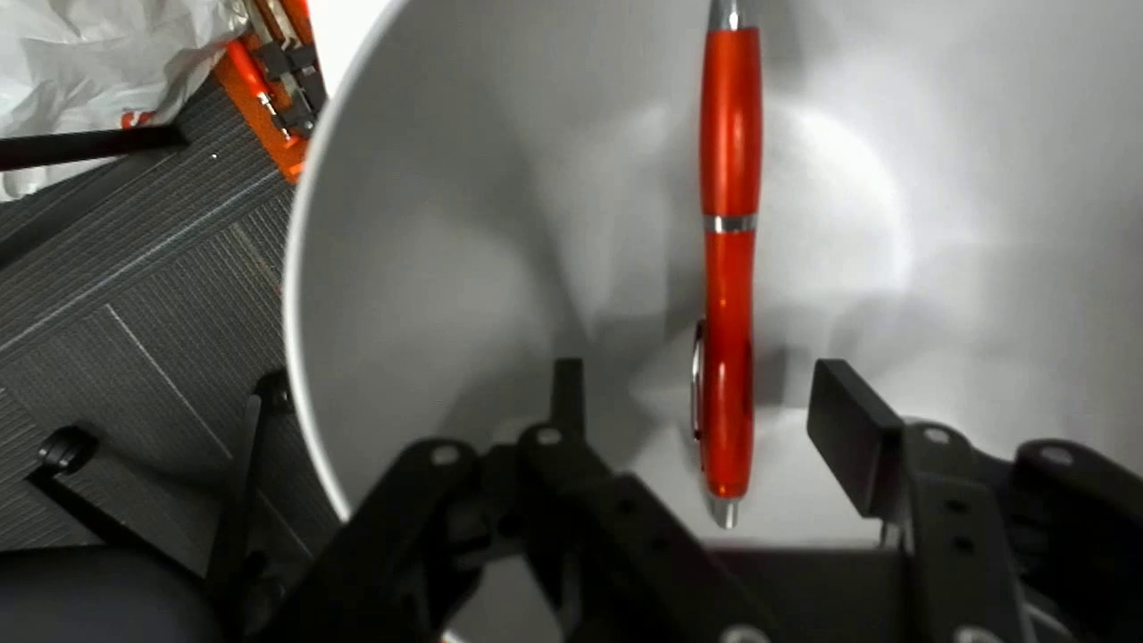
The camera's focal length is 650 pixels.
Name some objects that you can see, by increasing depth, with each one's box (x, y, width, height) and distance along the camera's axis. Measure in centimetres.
red pen: [692, 0, 70, 529], 12.8 cm
white bowl: [285, 0, 858, 543], 14.1 cm
black office chair: [0, 372, 290, 271], 60.9 cm
white plastic bag: [0, 0, 246, 201], 67.1 cm

